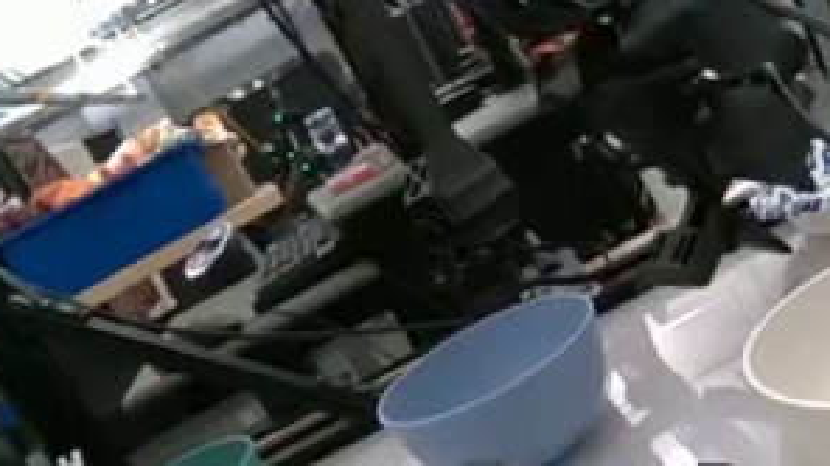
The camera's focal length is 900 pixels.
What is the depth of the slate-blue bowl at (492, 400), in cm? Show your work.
Actual span ≈ 13.7 cm
Opposite edges: (408, 445), (601, 348)
Apparent span = √((601 - 408)² + (445 - 348)²) = 216 px
Depth = focal length × actual span / apparent span = 900 × 13.7 / 216 = 57.1 cm
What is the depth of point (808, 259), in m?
0.687
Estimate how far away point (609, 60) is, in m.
0.544
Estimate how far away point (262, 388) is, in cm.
81.9
